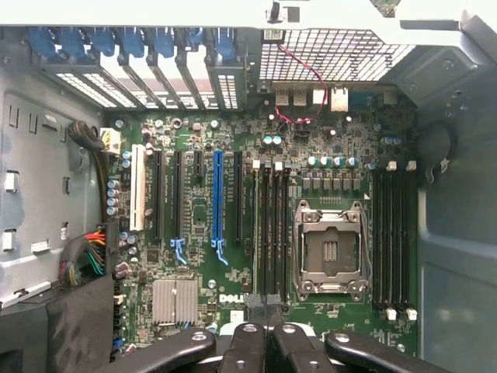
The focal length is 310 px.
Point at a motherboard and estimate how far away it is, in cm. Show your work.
Position in the image: (234, 206)
Opposite edges: (119, 224), (415, 224)
Size in pixels = 415 - 119 = 296 px
Actual size ≈ 30.8 cm
Distance = focal length · actual size / size in pixels = 310 · 30.8 / 296 = 32.3 cm
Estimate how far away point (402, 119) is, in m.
0.323
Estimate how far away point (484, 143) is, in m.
0.231
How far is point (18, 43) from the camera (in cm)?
20.3
